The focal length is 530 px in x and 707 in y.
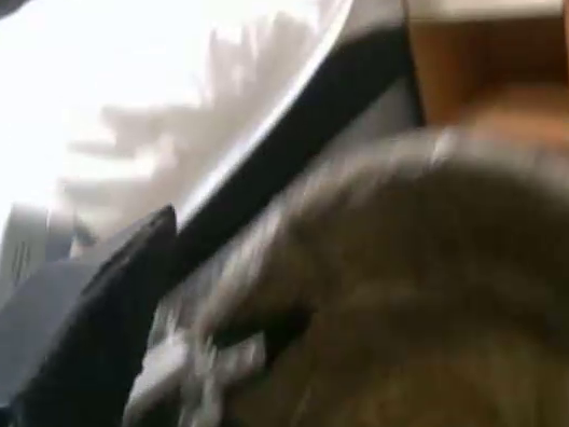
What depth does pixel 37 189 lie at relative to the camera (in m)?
0.722

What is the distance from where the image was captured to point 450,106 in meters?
1.293

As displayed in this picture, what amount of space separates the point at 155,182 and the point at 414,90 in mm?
656

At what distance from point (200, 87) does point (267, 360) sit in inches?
23.96

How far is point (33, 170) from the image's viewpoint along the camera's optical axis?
2.426 ft

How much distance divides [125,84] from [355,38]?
479 mm

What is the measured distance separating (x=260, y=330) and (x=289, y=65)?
2.254 ft

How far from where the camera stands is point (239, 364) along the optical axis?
0.270 metres

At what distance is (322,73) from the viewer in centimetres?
103.0

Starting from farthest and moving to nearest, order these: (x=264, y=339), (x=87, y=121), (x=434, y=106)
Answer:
(x=434, y=106)
(x=87, y=121)
(x=264, y=339)

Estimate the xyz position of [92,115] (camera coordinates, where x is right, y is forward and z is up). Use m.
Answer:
(-0.265, 0.779, 0.103)

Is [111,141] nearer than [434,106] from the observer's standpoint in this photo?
Yes

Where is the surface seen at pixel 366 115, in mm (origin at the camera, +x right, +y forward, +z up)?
(178, 1117, 157)

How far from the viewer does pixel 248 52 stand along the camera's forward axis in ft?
2.877

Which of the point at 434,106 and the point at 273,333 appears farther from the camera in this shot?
the point at 434,106

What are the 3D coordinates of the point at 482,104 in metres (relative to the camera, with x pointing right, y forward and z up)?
(0.491, 1.253, 0.205)

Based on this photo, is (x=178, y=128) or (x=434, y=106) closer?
(x=178, y=128)

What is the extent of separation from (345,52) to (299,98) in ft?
0.447

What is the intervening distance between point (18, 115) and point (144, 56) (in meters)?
0.177

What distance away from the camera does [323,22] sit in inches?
36.89

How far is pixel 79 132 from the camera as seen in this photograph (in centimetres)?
77.0

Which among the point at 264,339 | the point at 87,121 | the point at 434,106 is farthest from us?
the point at 434,106

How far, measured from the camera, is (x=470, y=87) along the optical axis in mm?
1327
